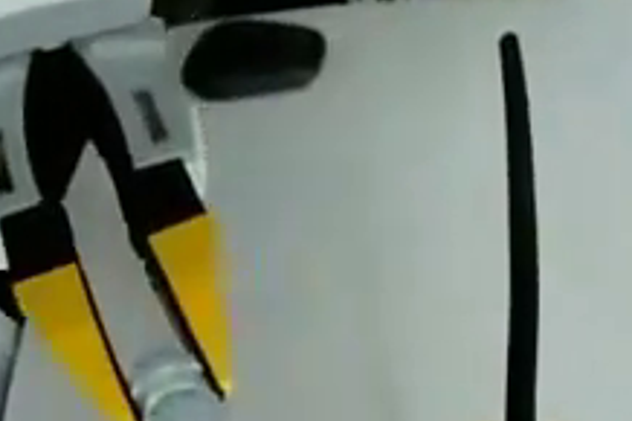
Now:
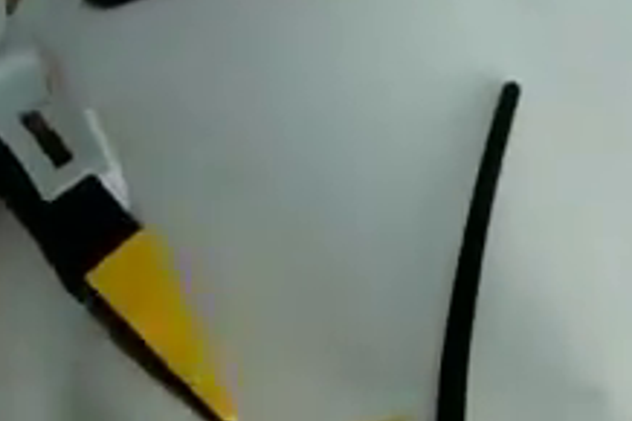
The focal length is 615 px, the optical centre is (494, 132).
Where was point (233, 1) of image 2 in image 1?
[311, 117]
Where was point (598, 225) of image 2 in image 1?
[572, 320]
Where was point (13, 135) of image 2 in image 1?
moved
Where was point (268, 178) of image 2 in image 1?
[352, 265]
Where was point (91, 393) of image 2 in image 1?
[220, 398]
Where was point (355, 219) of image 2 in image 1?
[414, 300]
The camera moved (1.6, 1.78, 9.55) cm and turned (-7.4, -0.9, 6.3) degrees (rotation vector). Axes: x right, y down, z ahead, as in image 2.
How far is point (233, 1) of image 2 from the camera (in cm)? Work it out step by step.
Same point in image 1: (311, 117)
Lens distortion: too large to triangulate
Depth by eye ≈ 26.1 cm
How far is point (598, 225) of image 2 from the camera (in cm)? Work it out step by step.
Same point in image 1: (572, 320)
Lens distortion: too large to triangulate
Depth by eye ≈ 16.7 cm
